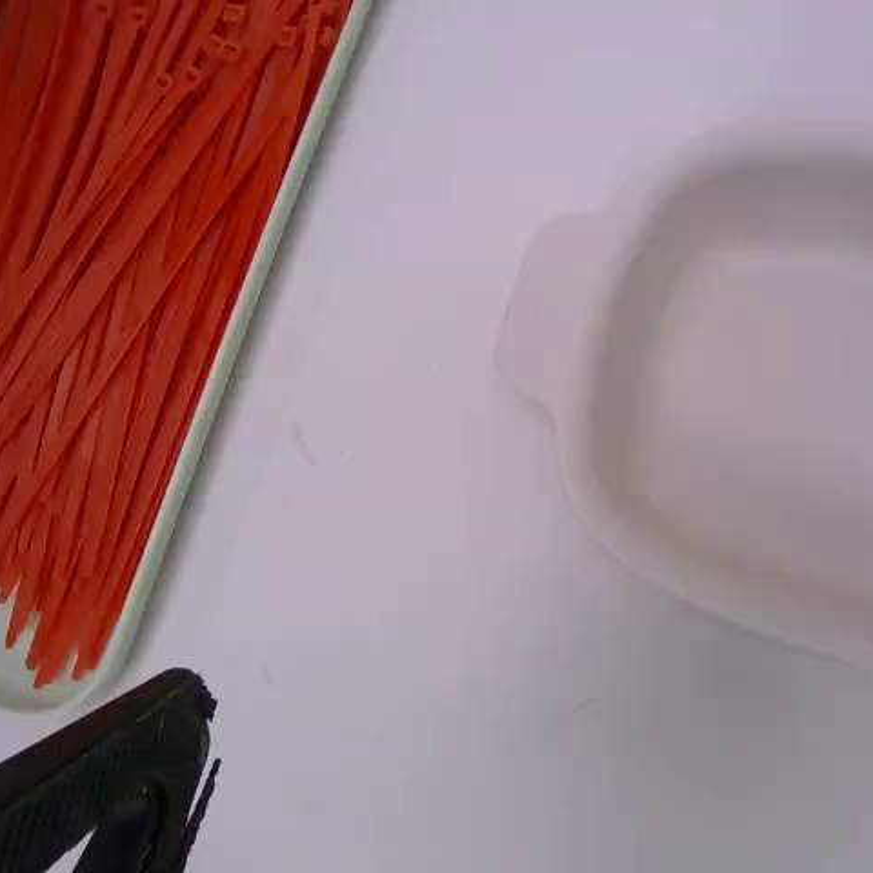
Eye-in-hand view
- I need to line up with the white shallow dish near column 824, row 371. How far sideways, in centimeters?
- 8.9 cm to the right
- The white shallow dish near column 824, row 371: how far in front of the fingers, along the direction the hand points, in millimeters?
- 149 mm
